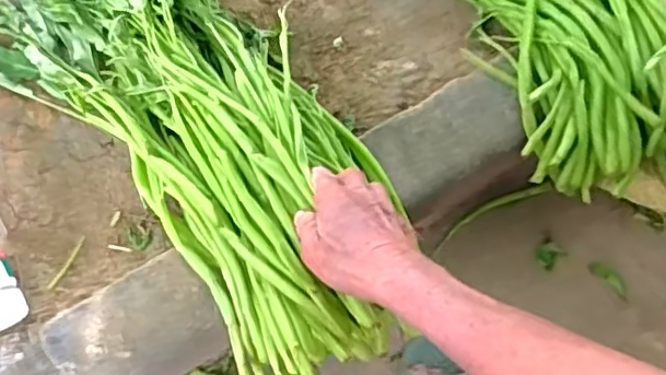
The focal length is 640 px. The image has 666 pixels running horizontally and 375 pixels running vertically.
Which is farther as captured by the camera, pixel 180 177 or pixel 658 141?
pixel 658 141

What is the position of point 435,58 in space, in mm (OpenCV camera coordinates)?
(103, -136, 702)

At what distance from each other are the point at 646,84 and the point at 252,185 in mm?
380

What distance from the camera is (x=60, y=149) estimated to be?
22.74 inches

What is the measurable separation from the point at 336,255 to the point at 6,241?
31.4 centimetres

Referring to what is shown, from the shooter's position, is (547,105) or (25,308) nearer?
(25,308)

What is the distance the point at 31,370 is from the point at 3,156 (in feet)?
0.69

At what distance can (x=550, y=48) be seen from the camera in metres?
0.65

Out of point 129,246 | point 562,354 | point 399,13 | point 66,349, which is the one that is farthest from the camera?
point 399,13

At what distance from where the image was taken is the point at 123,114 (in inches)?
21.97

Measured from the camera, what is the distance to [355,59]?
687mm

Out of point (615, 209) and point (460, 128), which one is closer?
point (460, 128)

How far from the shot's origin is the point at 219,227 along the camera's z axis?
0.51 metres

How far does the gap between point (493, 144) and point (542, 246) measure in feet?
0.50

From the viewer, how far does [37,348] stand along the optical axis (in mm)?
485

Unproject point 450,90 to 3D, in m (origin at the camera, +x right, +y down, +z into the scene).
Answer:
(0.109, -0.095, 0.655)

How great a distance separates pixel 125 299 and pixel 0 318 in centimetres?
10.2

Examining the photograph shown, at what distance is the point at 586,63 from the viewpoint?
0.63m

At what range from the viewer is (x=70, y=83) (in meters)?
0.58

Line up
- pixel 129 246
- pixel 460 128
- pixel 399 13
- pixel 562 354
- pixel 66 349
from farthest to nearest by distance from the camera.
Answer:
pixel 399 13 → pixel 460 128 → pixel 129 246 → pixel 66 349 → pixel 562 354

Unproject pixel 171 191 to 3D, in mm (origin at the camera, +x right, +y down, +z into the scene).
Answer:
(-140, 4, 537)

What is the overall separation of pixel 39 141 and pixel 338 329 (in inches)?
13.10

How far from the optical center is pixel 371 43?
2.288 feet
